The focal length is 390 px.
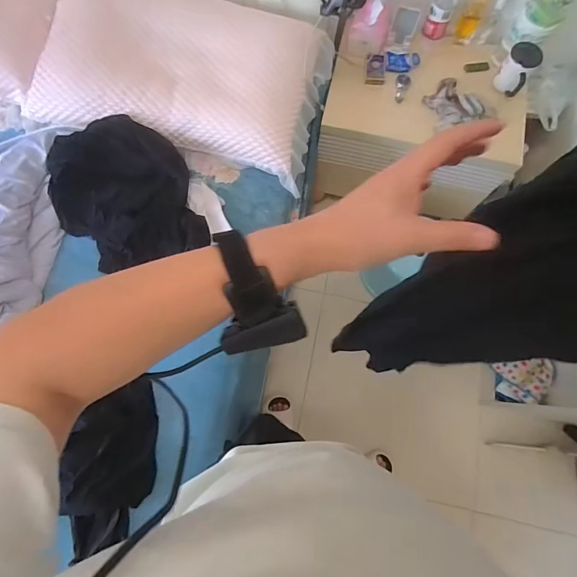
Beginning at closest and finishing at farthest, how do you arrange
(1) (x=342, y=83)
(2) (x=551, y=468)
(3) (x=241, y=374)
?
1. (3) (x=241, y=374)
2. (1) (x=342, y=83)
3. (2) (x=551, y=468)

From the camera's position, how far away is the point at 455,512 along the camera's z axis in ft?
4.690

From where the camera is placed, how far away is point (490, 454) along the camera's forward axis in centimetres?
143.8

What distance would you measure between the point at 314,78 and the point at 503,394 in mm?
1167

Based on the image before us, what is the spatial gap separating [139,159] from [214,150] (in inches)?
7.39

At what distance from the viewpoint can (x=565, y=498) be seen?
1363 mm

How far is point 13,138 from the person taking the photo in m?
0.988

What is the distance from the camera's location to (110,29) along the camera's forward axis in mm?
989

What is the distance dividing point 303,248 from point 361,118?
0.975m

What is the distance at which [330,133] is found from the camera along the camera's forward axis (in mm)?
1136

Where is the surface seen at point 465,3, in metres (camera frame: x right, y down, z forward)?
(0.502, -0.813, 1.092)

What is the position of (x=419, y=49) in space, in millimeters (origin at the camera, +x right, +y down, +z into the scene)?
(390, -714, 1143)

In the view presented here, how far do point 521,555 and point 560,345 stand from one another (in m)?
1.343

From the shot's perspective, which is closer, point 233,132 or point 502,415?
point 233,132

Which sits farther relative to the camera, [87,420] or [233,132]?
[233,132]

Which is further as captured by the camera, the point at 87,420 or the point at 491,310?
the point at 87,420

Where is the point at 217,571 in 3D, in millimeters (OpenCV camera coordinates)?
(-35, 138, 193)

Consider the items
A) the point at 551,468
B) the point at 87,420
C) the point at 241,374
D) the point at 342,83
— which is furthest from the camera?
the point at 551,468

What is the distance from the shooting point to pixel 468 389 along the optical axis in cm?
147.9

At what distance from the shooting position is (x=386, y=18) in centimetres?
111.6

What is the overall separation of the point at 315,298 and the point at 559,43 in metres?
1.126

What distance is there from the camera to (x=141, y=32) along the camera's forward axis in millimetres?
990

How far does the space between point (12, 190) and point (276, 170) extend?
25.82 inches
